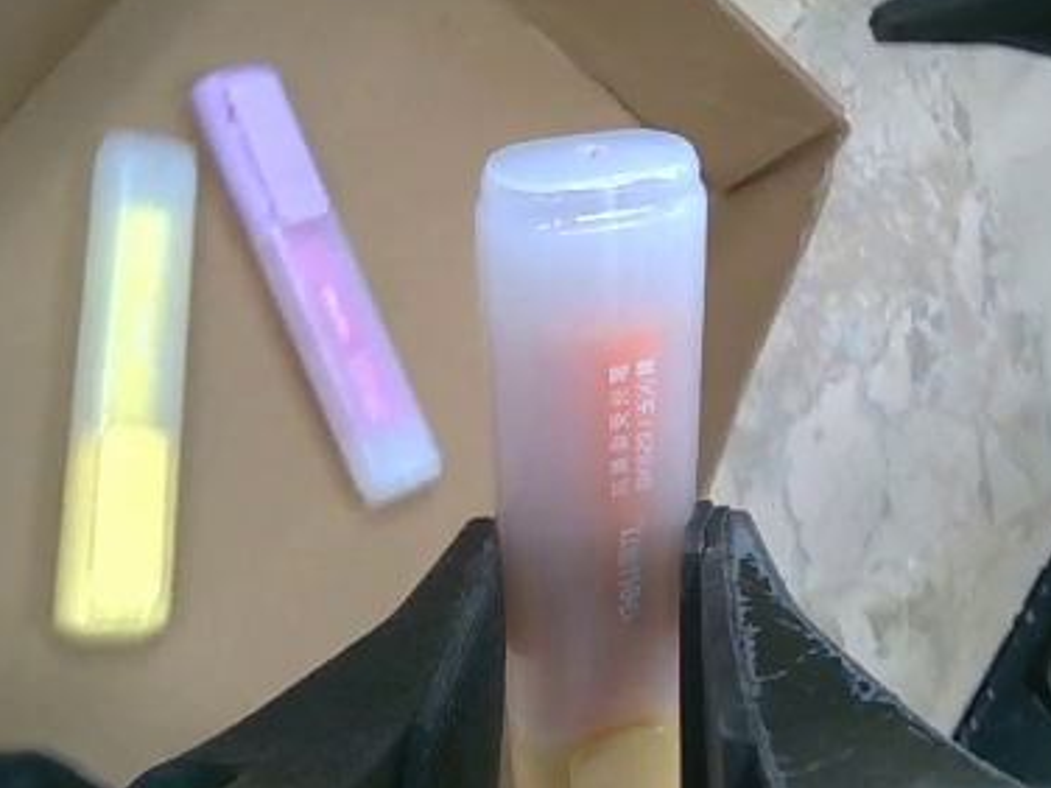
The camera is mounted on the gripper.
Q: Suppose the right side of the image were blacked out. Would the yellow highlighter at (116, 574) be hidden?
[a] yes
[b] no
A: [b]
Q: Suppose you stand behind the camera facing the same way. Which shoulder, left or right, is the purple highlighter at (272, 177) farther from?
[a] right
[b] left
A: [a]
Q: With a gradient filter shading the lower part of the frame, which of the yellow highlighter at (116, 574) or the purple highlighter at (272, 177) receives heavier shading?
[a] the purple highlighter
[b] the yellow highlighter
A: [b]
